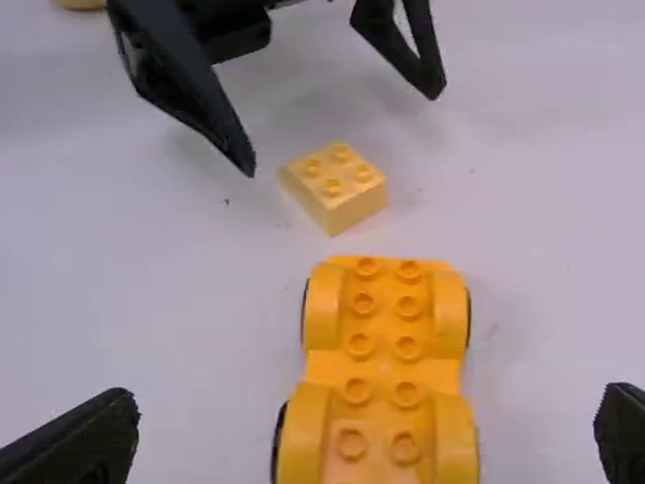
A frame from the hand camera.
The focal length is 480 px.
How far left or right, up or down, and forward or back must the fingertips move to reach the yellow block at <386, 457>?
Travel 5 millimetres to the right, 46 millimetres down and 28 millimetres forward.
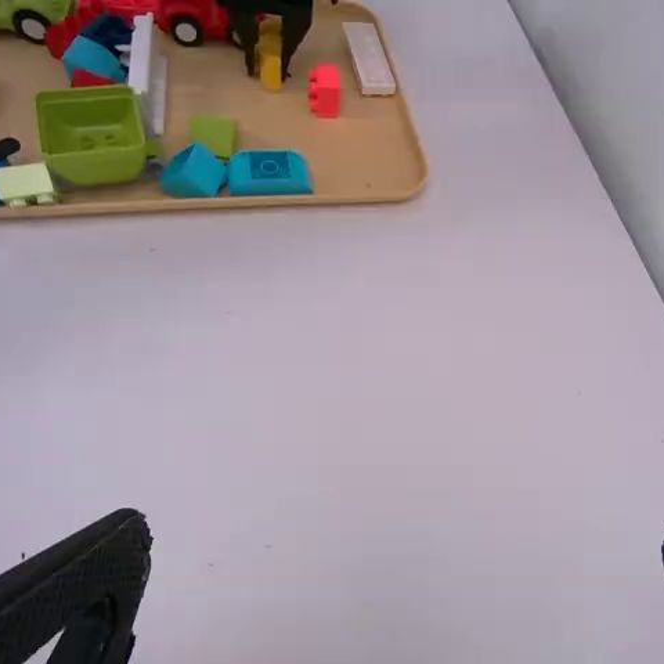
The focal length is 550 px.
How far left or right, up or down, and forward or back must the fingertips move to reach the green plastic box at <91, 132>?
Travel 236 millimetres to the left, 37 millimetres up and 352 millimetres forward.
